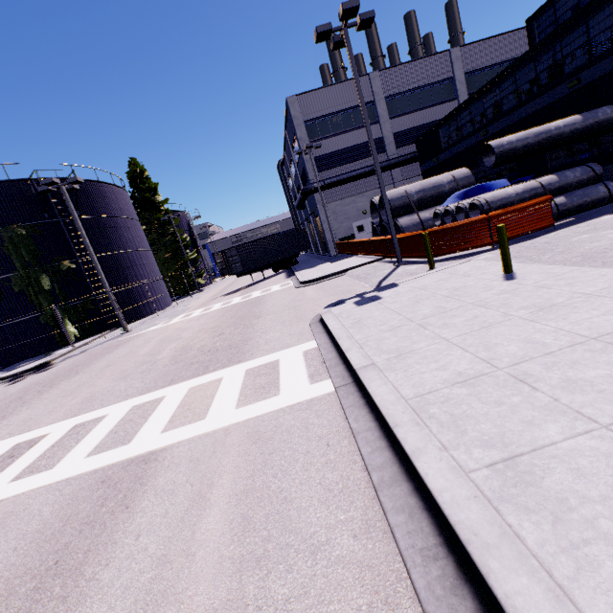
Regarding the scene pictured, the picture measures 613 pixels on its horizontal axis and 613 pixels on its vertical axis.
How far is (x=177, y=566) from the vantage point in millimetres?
2842

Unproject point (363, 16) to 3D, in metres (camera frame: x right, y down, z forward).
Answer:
(2.24, -11.37, 12.02)

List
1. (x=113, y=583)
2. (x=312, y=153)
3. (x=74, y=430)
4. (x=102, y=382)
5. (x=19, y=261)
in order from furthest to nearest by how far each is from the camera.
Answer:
(x=312, y=153), (x=19, y=261), (x=102, y=382), (x=74, y=430), (x=113, y=583)

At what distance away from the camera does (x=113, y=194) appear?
27625mm

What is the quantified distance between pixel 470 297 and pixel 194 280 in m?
37.8

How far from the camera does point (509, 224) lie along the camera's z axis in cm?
1164

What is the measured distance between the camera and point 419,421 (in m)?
3.31

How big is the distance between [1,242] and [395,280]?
26.3 metres

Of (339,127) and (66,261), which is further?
(339,127)

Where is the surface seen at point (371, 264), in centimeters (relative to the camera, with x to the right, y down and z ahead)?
(360, -232, 1706)

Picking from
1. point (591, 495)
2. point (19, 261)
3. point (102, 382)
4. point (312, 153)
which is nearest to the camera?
point (591, 495)

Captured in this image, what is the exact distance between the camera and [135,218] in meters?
30.6

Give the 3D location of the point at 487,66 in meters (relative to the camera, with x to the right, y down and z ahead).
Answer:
(17.33, -23.03, 29.42)

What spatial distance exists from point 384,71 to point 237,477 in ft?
117

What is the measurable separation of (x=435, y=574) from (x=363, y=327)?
5009mm

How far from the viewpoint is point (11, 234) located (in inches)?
838

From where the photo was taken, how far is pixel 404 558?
2270mm

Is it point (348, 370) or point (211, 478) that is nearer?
point (211, 478)

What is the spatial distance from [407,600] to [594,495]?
1464 mm

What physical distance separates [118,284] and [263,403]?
25.7m

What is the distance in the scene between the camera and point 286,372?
6.45 metres

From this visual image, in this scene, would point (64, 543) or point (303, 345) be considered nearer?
point (64, 543)

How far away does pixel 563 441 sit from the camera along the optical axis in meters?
2.58
